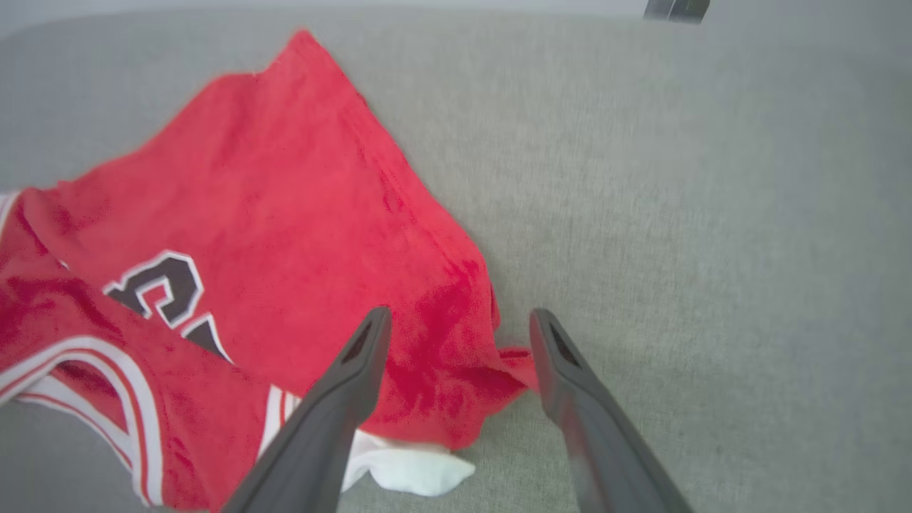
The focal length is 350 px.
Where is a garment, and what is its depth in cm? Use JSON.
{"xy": [285, 214], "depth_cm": 22.0}
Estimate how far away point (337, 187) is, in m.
0.223
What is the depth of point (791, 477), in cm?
15.7
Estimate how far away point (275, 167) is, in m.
0.236
